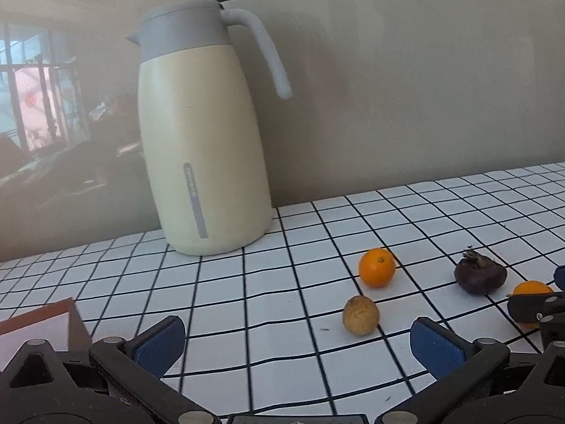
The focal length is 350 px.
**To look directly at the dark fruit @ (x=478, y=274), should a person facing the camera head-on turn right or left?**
left

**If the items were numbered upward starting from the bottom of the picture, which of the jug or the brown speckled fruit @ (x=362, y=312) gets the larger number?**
the jug

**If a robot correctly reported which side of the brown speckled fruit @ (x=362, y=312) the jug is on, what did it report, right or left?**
left

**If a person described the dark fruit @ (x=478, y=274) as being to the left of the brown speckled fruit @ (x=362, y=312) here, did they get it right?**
no

